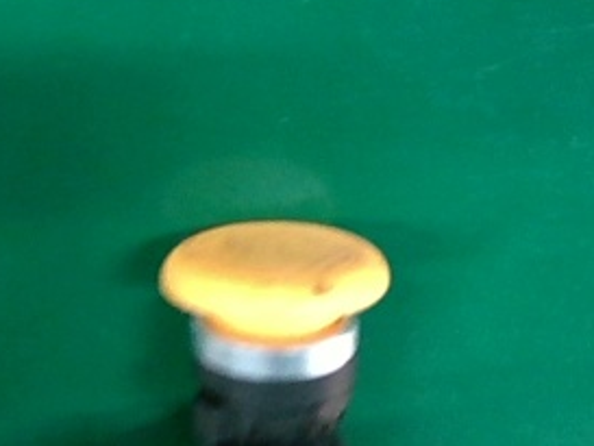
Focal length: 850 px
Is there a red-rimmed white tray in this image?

no

Locate a yellow-capped button with one point.

(275, 286)

